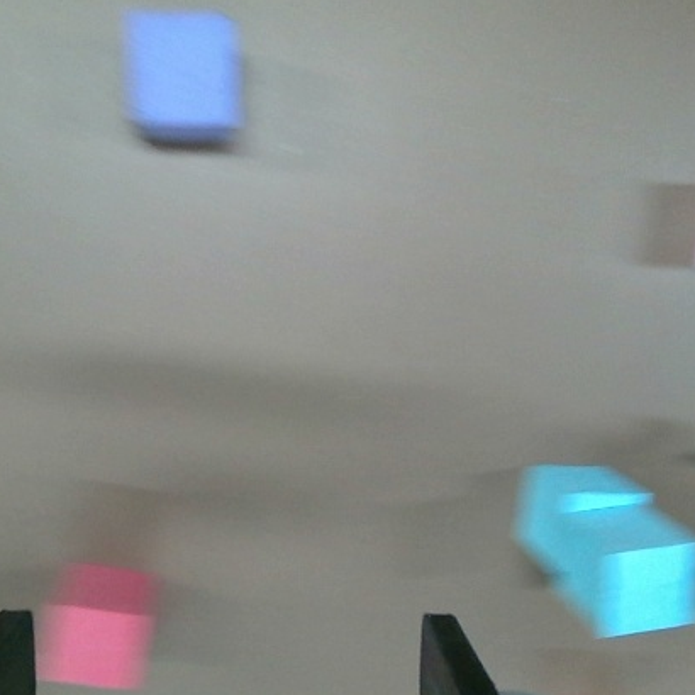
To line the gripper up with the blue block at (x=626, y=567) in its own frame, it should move 23.3 cm to the right and 7.7 cm down.
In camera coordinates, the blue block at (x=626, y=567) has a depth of 41.0 cm.
